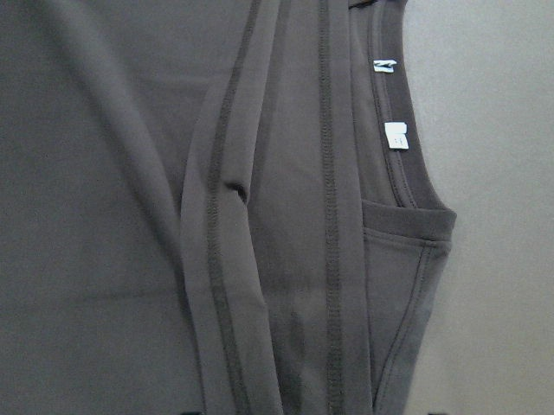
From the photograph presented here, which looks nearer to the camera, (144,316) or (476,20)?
(144,316)

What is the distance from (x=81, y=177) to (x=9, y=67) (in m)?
0.106

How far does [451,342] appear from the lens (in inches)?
8.30

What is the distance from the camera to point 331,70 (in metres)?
0.271

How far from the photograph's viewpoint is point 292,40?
0.282 m

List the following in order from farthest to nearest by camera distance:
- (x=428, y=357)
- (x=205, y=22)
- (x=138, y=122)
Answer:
(x=205, y=22), (x=138, y=122), (x=428, y=357)

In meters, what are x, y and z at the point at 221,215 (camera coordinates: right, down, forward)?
(-0.033, 0.006, 0.235)

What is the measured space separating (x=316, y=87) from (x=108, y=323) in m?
0.191

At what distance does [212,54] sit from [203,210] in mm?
116

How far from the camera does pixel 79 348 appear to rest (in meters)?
0.211

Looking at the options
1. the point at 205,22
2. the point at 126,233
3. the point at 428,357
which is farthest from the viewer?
the point at 205,22

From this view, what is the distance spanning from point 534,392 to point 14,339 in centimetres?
27.2

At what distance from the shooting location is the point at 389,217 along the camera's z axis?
0.770 ft

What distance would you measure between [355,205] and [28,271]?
19.0cm

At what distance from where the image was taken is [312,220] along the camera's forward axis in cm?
23.5

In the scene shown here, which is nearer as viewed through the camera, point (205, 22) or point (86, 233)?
point (86, 233)

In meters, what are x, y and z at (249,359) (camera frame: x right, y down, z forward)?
(-0.015, 0.080, 0.208)

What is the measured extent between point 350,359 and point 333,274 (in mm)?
45

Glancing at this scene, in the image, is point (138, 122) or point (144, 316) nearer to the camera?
point (144, 316)

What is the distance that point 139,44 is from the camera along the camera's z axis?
0.280 meters

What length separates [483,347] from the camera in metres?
0.210

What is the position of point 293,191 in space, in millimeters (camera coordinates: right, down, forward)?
(9, -9, 241)

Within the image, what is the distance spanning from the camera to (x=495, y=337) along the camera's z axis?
21.2 centimetres
